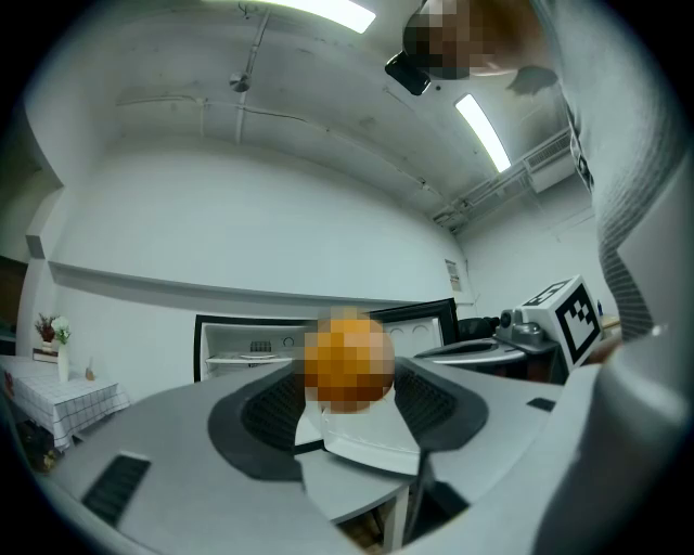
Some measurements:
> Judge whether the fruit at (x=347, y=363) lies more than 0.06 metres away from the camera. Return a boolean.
true
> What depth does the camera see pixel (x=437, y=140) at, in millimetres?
1495 millimetres
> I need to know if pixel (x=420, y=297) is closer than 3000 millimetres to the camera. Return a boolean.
true
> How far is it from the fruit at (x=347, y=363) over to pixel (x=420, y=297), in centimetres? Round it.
186 centimetres
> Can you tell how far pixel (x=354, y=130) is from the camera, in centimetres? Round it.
148 centimetres
